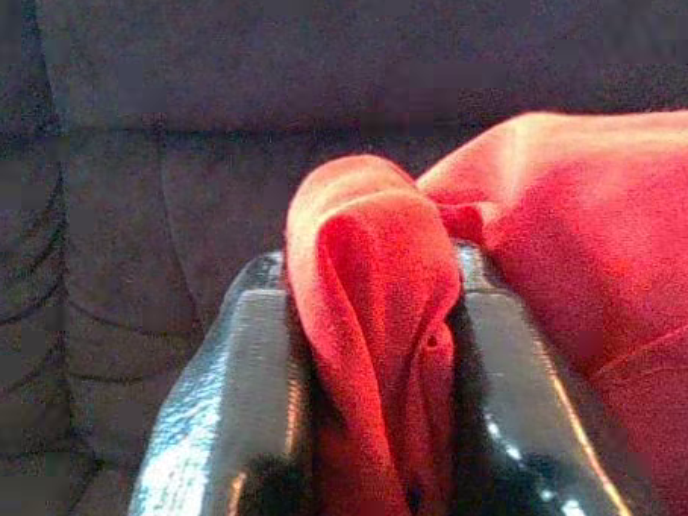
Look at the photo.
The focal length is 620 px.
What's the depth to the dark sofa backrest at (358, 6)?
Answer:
approx. 0.432 m
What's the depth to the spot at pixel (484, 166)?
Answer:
approx. 0.097 m
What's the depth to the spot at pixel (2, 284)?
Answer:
approx. 0.536 m
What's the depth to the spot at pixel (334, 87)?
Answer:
approx. 0.458 m
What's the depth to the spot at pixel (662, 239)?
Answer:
approx. 0.077 m
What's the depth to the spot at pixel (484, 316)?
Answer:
approx. 0.069 m
